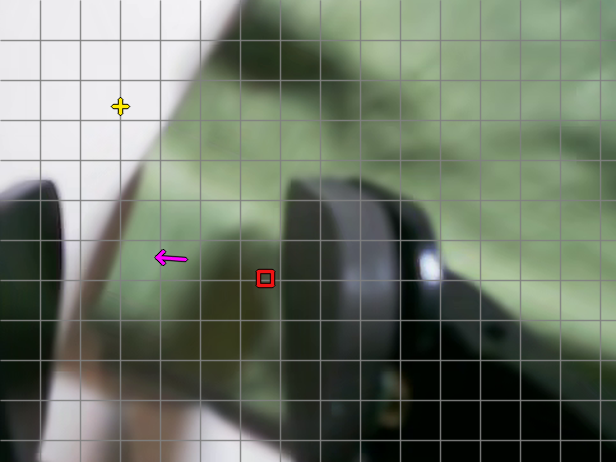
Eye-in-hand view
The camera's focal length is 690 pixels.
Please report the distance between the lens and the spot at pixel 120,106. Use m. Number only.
0.15
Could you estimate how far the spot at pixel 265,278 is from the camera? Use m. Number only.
0.15
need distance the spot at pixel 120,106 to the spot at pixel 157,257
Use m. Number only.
0.04
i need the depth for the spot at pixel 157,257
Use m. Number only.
0.15
